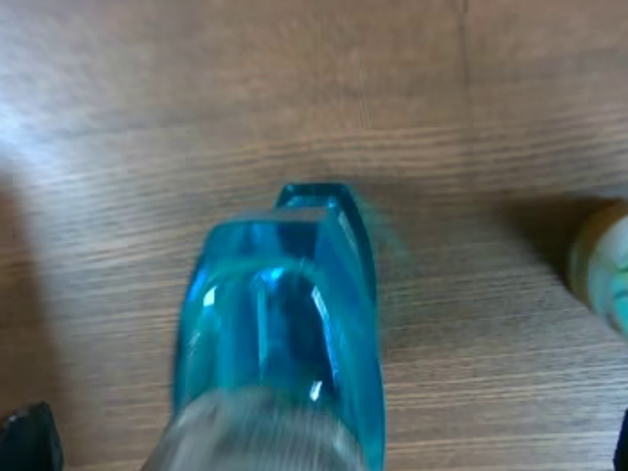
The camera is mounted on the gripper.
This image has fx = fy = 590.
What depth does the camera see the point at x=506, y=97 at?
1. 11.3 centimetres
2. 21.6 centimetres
2
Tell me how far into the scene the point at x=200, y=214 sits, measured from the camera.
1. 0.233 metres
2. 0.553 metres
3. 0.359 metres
1
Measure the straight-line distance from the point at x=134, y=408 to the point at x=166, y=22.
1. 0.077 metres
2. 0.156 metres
2
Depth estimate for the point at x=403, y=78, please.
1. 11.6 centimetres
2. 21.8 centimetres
2
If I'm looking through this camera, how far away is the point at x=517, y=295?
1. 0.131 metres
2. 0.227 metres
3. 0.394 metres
2
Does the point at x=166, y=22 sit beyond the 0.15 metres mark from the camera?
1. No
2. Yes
2
